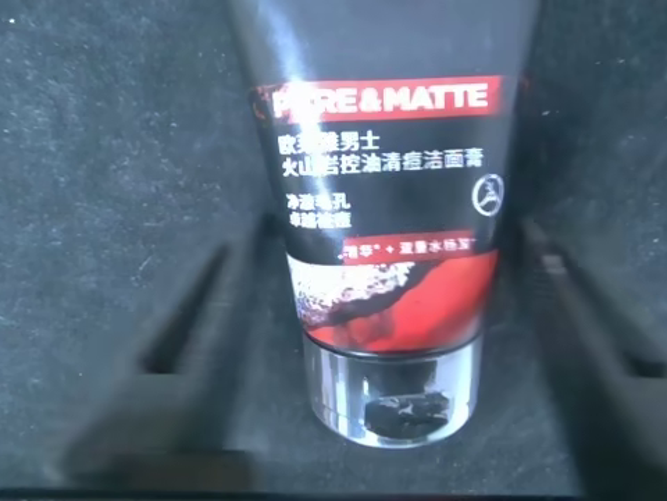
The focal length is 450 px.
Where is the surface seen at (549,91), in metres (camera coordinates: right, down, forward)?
(0.056, -0.041, 0.114)

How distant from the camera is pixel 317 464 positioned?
0.198m

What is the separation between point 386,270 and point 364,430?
0.043 meters

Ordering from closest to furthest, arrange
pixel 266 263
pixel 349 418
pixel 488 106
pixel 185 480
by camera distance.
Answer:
pixel 185 480
pixel 488 106
pixel 349 418
pixel 266 263

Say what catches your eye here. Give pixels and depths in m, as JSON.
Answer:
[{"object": "tube", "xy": [384, 208], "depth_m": 0.092}]

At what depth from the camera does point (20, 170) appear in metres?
0.119

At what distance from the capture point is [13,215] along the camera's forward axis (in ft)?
0.413

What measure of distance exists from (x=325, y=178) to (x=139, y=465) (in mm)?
58

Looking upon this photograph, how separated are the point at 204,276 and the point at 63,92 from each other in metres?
0.056

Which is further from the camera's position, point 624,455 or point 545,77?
point 545,77

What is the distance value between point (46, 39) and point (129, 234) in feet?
0.167

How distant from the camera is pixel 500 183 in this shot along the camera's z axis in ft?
0.318

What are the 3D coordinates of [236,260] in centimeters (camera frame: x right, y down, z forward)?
(-2.3, 0.3, 10.9)

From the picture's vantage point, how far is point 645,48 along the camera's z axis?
11.0 centimetres

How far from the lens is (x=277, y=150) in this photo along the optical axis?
0.094m

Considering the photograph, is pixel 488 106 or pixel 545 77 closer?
pixel 488 106

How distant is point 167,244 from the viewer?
0.436 ft

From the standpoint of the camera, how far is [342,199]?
0.301 feet
